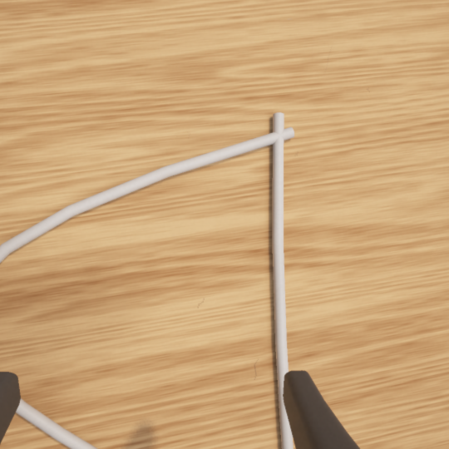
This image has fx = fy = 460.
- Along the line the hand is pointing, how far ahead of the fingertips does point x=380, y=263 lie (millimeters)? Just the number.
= 95
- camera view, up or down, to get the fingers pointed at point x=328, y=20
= up
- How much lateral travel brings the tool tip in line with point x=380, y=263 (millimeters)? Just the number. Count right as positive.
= +94
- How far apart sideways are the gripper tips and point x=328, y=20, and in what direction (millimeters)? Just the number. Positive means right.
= +72
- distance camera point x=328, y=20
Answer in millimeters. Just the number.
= 209
